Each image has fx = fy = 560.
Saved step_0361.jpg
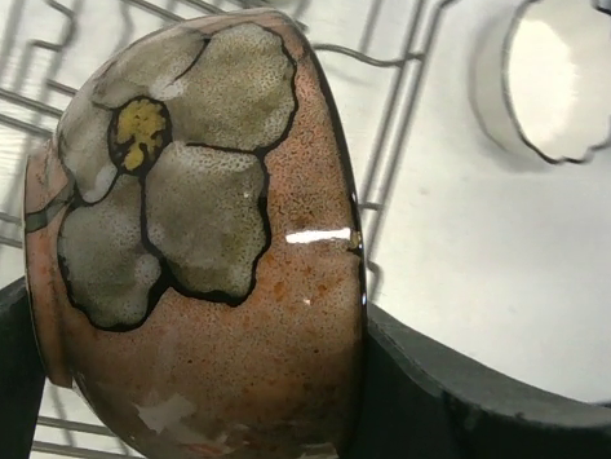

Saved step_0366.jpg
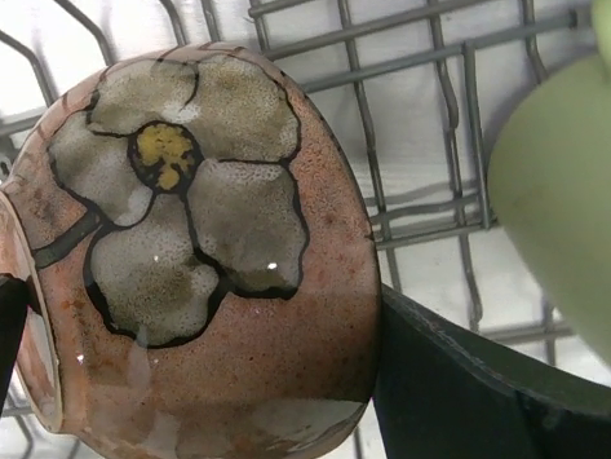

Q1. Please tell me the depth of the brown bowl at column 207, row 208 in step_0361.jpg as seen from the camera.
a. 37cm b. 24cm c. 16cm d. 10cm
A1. d

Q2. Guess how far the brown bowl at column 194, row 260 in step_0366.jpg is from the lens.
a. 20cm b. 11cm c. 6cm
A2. b

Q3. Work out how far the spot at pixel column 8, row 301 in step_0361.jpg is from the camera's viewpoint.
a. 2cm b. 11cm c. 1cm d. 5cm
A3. b

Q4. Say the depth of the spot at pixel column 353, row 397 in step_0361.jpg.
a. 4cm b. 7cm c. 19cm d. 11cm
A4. d

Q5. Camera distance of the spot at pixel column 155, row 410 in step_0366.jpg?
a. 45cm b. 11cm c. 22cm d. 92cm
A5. b

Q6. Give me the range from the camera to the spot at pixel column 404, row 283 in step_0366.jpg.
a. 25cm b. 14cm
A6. a

